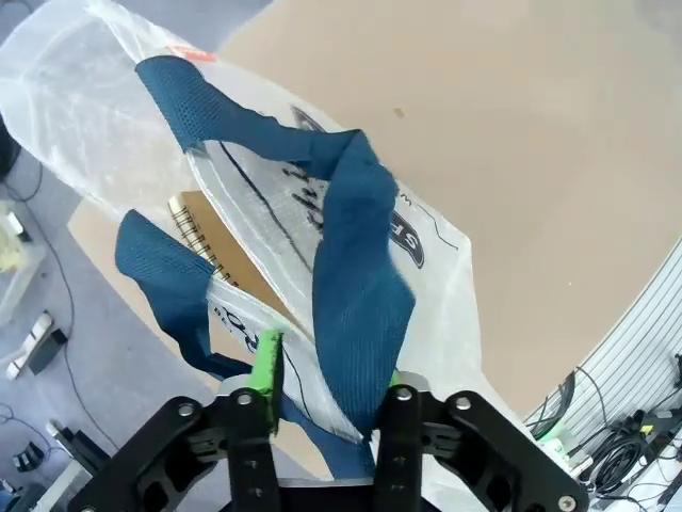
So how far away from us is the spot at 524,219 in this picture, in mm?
About 414 mm
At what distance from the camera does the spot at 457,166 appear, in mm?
About 401 mm
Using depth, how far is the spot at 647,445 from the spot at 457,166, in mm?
About 862 mm
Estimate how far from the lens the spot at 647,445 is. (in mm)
About 640 mm
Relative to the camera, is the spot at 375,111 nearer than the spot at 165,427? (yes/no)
No
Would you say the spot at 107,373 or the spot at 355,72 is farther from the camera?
The spot at 107,373
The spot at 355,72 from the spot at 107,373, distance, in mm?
About 1530 mm
